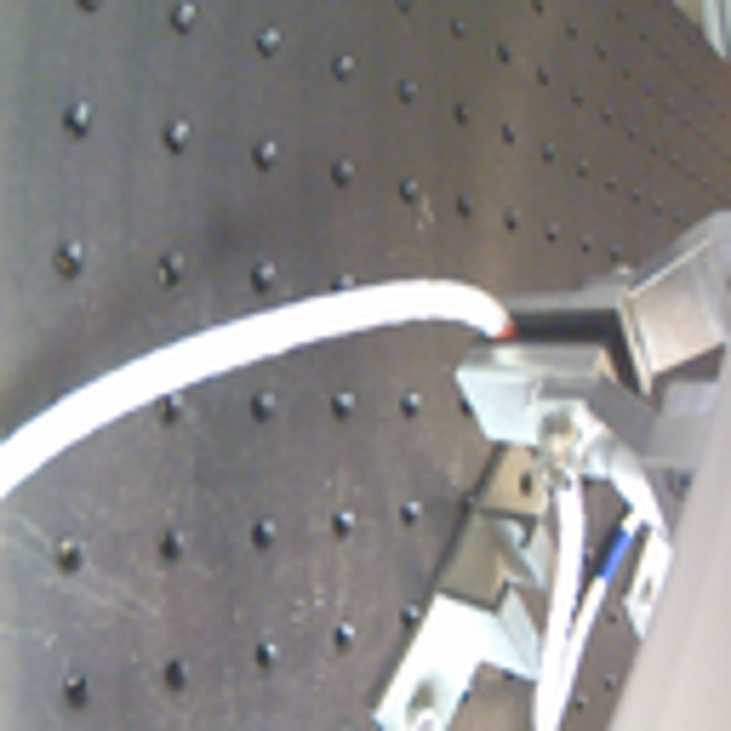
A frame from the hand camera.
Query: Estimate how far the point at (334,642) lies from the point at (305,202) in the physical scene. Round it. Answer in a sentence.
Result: They're about 9 centimeters apart.
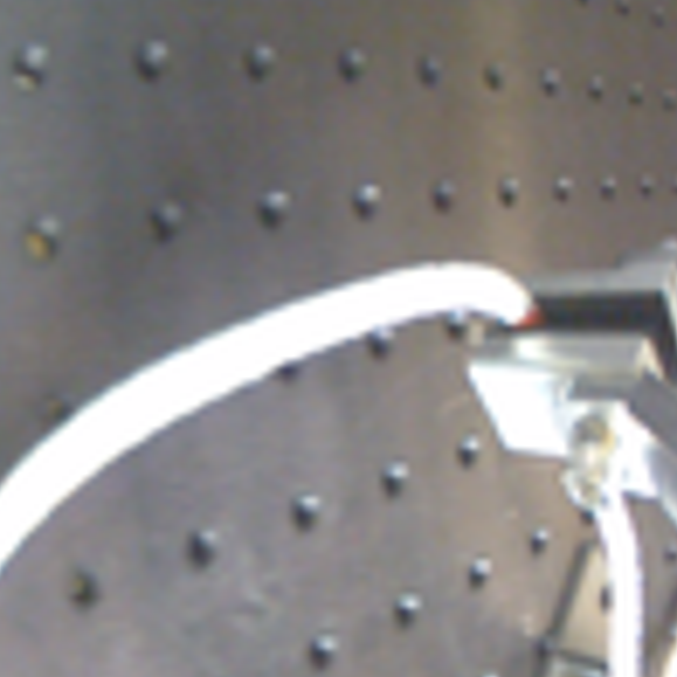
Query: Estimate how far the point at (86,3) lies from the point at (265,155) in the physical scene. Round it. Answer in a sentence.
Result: They're about 4 centimeters apart.
